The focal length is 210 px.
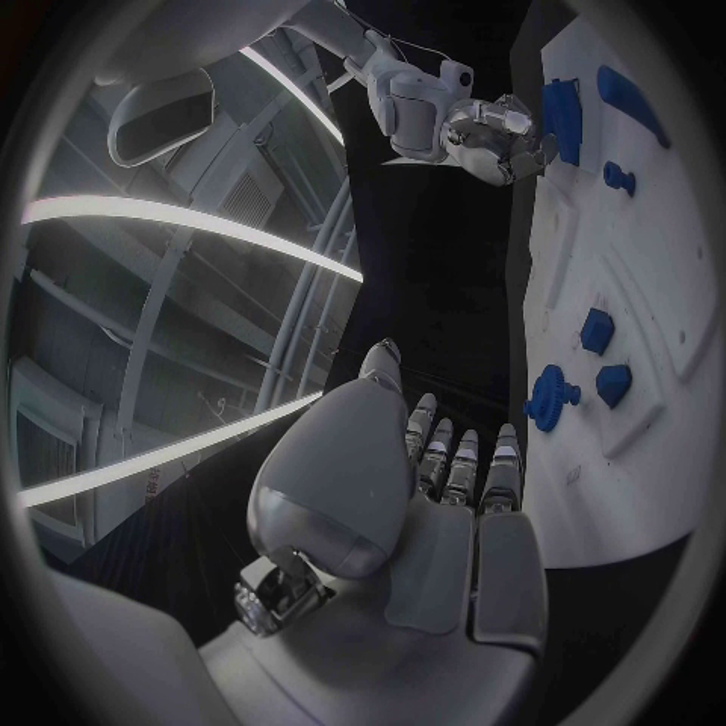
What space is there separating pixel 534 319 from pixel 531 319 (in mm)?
14

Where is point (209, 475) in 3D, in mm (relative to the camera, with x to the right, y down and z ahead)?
(-756, 431, 763)

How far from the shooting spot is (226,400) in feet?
6.564

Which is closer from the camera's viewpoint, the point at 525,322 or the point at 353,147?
the point at 525,322

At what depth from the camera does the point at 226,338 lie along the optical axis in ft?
6.199

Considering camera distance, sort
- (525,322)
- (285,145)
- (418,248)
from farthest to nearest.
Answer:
(285,145) > (418,248) > (525,322)

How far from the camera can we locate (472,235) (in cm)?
113.1

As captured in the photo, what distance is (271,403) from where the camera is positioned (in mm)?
2187

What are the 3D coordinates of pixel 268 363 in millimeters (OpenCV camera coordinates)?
(-1099, -10, 2163)

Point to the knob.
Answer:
(551, 398)

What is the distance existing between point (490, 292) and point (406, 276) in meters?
0.672

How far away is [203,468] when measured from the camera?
77.6 cm

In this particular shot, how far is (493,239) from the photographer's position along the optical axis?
107.2cm

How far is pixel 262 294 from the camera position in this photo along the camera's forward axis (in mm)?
2146

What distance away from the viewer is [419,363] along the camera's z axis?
1.335 m

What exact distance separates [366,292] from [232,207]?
1687 millimetres

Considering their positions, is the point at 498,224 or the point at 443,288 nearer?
the point at 498,224

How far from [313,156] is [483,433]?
3.125m
